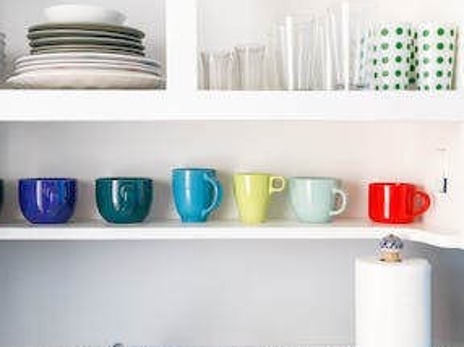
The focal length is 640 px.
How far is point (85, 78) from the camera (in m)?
1.119
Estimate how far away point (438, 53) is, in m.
1.133
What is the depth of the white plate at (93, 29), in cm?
113.7
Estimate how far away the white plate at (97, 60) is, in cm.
111.5
